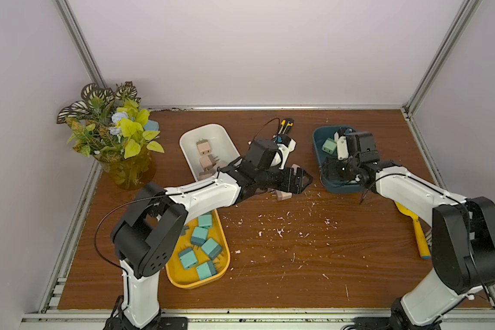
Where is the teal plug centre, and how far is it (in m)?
(199, 235), 0.887 m
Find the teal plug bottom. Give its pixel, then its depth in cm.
(212, 248), 85.6 cm
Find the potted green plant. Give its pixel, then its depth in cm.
(112, 126), 84.8 cm
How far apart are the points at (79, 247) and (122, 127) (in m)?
0.384
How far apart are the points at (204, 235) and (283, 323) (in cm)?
30.0
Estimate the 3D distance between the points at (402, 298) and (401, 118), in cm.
74.4
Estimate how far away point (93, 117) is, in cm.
93.7
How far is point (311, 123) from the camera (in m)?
1.183
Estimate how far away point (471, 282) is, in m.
0.462
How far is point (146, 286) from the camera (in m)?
0.570
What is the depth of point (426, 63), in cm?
109.7
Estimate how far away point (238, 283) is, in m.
0.828
